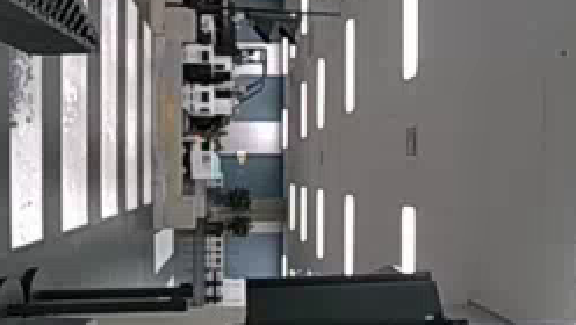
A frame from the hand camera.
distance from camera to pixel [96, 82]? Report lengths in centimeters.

roughly 393.5 centimeters

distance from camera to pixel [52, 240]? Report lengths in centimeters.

roughly 298.0 centimeters

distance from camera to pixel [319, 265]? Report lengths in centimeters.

roughly 858.0 centimeters

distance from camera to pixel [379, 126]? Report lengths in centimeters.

roughly 561.1 centimeters

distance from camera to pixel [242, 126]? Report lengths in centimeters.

roughly 1213.2 centimeters

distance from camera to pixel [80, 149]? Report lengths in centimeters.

roughly 353.0 centimeters

